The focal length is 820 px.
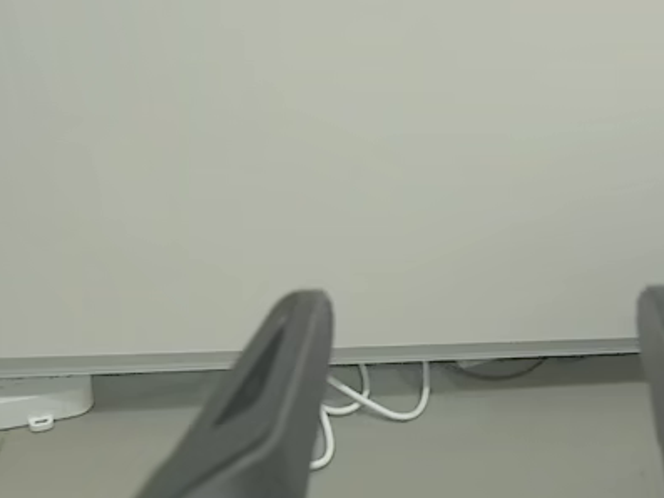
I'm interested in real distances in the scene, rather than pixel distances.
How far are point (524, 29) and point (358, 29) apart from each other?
0.452 ft

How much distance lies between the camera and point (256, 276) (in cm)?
75.9

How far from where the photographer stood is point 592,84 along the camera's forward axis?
696mm

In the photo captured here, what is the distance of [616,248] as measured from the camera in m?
0.792

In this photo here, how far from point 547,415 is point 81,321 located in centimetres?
47.0

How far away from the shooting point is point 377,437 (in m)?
0.823

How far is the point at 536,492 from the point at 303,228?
1.104 ft

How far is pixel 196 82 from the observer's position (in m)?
0.663

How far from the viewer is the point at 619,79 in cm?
69.5

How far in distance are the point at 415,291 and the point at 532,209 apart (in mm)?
138

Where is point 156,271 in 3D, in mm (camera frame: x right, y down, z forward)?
(-145, 20, 746)

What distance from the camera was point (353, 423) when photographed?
835 millimetres

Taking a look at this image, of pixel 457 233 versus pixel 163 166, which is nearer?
pixel 163 166

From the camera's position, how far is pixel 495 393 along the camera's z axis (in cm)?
88.7

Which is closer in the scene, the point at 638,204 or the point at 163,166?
the point at 163,166

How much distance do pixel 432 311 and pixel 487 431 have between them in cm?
14.6

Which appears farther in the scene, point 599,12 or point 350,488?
point 350,488

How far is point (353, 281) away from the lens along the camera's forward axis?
30.50 inches

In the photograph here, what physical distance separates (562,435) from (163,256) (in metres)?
0.438

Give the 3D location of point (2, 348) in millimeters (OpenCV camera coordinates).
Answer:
(-275, 86, 769)

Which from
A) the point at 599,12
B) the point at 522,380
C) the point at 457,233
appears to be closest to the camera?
the point at 599,12

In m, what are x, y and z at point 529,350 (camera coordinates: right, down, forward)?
(0.209, 0.108, 0.846)

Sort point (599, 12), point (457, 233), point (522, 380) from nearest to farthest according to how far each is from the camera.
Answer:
point (599, 12), point (457, 233), point (522, 380)
